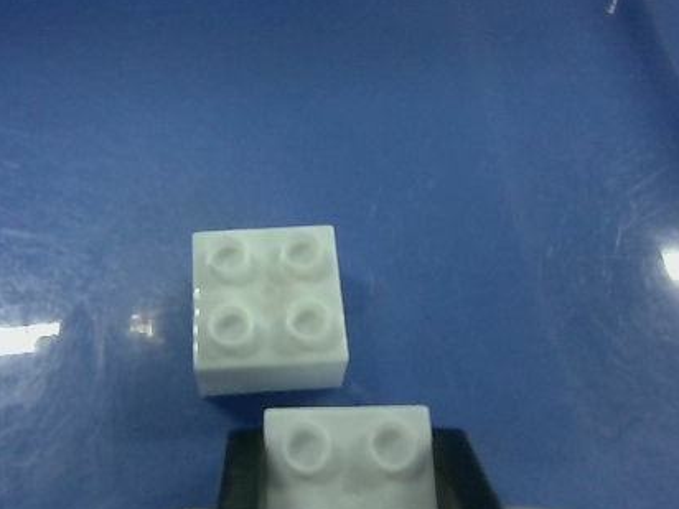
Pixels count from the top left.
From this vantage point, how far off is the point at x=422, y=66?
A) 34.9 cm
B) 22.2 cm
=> B
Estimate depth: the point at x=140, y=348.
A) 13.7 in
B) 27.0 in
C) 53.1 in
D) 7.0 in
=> D
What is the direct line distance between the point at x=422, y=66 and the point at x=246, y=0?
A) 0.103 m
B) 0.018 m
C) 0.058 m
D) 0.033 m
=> C
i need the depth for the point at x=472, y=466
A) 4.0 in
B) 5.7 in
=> B
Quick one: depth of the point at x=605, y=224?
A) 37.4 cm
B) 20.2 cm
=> B
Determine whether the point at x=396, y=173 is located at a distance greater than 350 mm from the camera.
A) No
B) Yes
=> A
